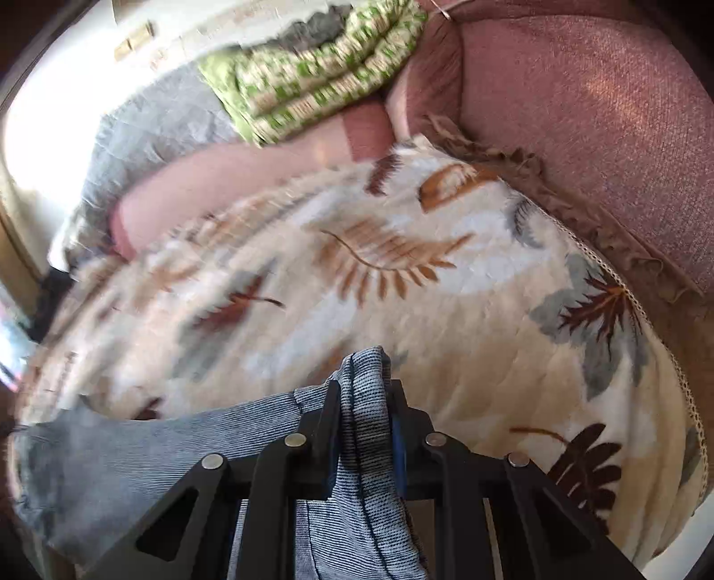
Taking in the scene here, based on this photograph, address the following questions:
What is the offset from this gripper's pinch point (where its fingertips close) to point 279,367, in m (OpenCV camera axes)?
(-0.066, 0.005, 0.078)

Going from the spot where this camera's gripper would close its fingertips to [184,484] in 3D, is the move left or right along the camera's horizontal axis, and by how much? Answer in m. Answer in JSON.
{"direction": "left", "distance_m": 0.049}

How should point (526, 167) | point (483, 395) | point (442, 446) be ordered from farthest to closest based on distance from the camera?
point (526, 167)
point (483, 395)
point (442, 446)

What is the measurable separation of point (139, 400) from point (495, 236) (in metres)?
0.424

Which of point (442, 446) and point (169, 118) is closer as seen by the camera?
point (442, 446)

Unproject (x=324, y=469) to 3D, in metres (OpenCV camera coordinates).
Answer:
(-0.011, 0.044, 0.069)

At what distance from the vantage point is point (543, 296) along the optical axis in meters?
0.193

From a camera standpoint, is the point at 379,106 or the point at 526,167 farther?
the point at 379,106

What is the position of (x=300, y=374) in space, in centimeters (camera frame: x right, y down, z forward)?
(-4.6, 4.4, 19.9)

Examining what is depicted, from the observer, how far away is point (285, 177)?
52.9 centimetres

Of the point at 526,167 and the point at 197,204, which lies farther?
the point at 197,204

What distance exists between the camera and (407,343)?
0.646 ft

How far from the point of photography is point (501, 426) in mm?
138

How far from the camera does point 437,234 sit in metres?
0.279

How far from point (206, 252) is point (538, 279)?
451 mm

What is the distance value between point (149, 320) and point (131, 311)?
0.305 feet

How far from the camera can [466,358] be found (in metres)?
0.177

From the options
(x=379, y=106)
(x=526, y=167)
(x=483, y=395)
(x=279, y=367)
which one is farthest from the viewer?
(x=379, y=106)

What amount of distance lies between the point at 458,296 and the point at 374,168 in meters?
0.361

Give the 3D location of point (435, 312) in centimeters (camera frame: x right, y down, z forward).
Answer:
(5.7, -0.2, 21.0)

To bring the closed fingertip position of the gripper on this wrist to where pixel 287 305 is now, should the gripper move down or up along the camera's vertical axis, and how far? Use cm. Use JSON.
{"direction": "up", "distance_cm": 4.5}

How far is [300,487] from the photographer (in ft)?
0.209

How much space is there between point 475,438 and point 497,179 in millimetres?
356

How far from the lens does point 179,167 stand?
47.2 centimetres

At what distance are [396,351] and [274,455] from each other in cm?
13.6

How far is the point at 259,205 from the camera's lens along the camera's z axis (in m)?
0.459

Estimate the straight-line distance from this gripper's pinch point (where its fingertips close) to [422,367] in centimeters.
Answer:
6.5
